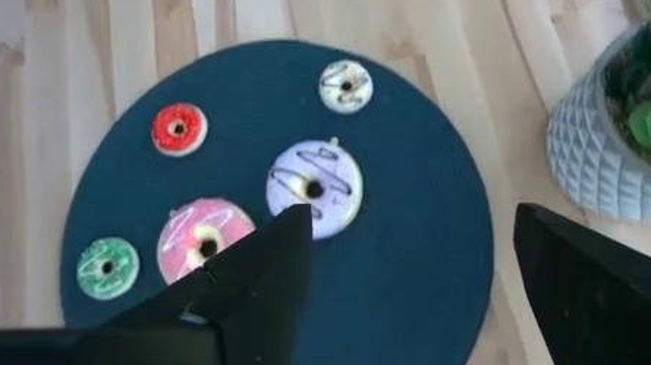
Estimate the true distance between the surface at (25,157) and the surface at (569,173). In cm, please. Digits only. 49.6
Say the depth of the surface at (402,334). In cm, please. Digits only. 39.8
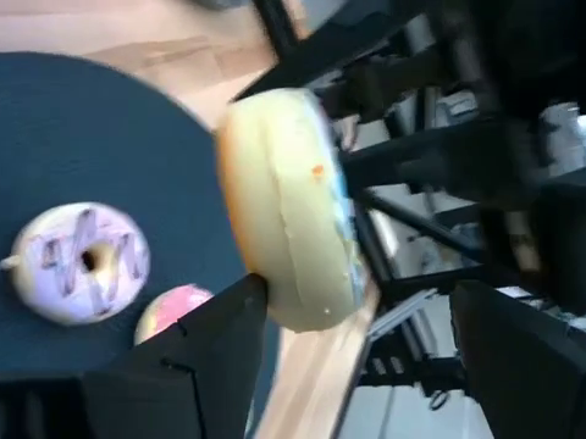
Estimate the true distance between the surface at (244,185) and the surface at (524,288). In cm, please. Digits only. 11.8
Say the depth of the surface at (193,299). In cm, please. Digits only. 34.0
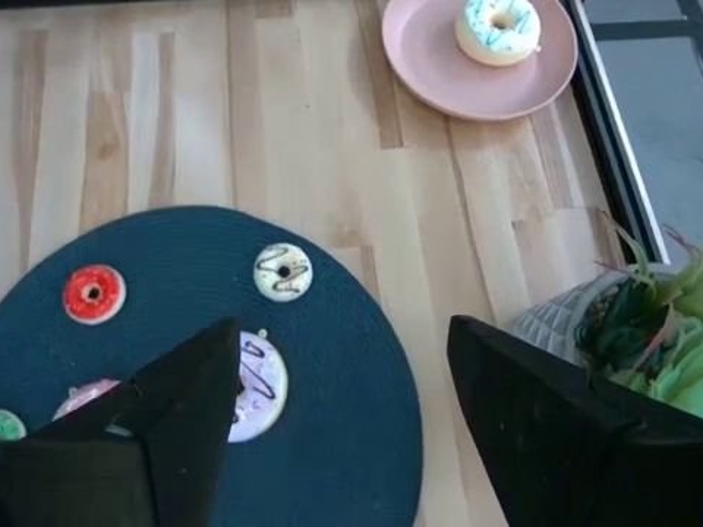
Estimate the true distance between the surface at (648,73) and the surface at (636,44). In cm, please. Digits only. 11.9
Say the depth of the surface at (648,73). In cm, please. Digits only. 163.3
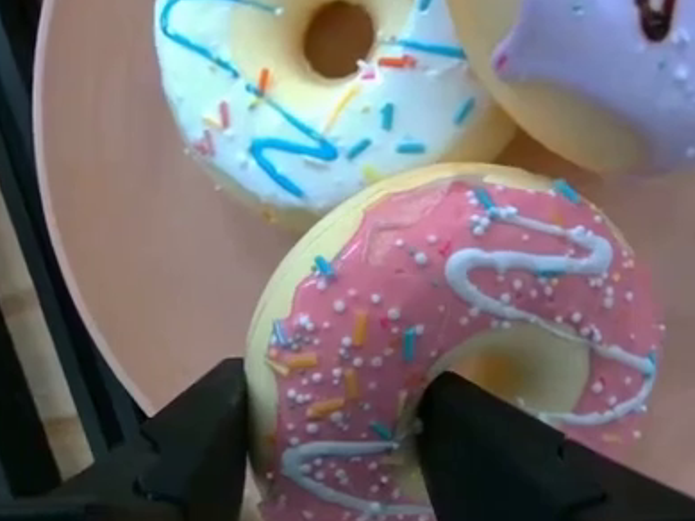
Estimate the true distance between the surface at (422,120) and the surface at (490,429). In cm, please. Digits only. 5.9
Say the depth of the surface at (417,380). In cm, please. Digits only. 9.3
